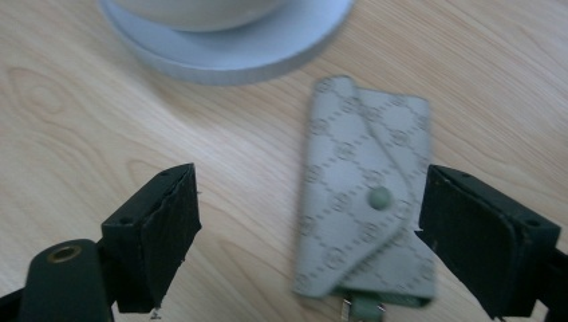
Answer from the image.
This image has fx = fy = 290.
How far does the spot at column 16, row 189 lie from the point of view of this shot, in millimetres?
150 mm, roughly.

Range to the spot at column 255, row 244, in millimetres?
It's roughly 146 mm from the lens.

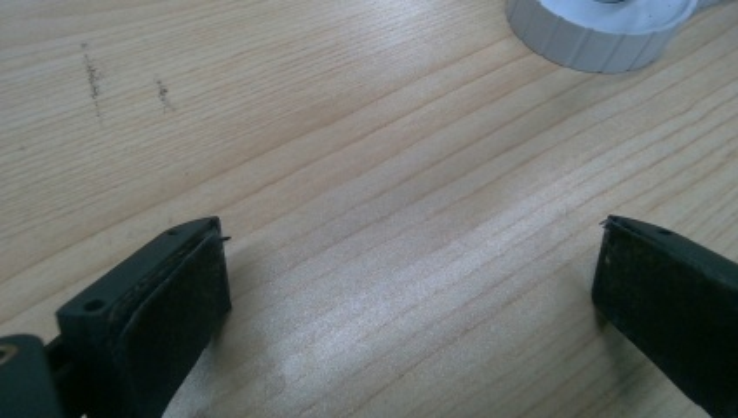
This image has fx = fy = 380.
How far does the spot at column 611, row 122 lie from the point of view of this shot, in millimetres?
120 mm, roughly.

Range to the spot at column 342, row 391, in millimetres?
It's roughly 86 mm from the lens.

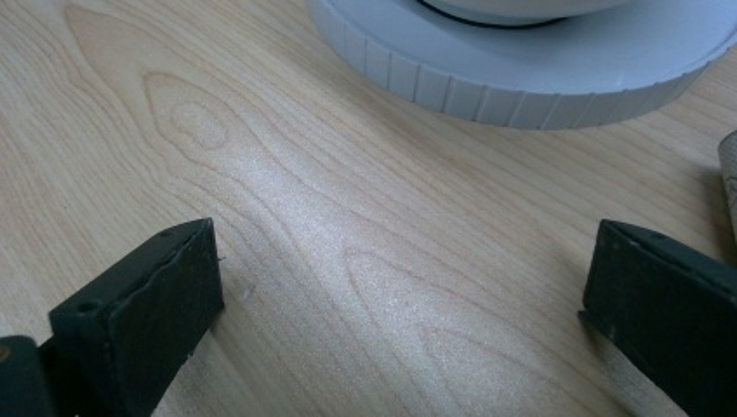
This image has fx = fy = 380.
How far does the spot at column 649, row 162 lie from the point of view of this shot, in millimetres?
113 mm, roughly.

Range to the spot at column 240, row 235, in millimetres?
It's roughly 103 mm from the lens.

